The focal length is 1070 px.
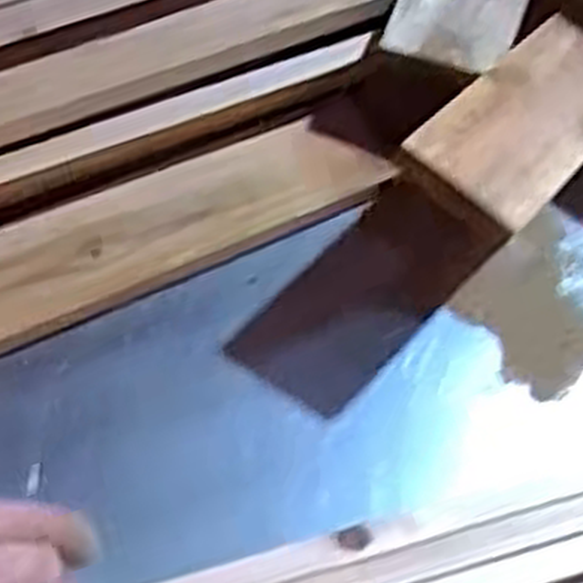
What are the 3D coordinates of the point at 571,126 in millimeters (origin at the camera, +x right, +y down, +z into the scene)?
(163, -95, 654)

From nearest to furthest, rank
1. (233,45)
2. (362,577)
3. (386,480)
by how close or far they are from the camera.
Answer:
1. (362,577)
2. (386,480)
3. (233,45)

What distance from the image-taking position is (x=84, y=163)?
2.227 feet

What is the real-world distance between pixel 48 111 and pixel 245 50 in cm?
13.5

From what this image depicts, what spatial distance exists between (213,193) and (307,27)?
123mm

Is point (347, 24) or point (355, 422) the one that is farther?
point (347, 24)

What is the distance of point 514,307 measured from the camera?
27.91 inches

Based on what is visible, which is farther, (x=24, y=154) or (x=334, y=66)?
(x=334, y=66)

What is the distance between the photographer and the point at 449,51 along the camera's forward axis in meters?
0.72

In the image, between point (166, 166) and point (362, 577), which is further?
point (166, 166)

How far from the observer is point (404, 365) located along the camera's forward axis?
0.68m

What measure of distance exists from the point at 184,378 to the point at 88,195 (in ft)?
0.45

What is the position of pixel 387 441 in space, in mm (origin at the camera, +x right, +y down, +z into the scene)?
(58, 91, 651)

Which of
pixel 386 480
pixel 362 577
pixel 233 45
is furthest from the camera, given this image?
pixel 233 45

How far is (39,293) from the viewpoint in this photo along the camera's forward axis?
0.66 metres

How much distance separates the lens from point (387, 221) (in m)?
0.73

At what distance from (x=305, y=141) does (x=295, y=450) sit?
0.718 ft

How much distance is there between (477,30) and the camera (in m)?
0.72

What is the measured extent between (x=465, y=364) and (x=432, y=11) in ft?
0.75

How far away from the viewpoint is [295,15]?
2.349 ft

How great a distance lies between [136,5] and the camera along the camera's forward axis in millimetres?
685

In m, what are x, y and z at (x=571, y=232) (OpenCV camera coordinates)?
(0.185, -0.038, 0.737)

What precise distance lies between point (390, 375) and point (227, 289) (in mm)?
118
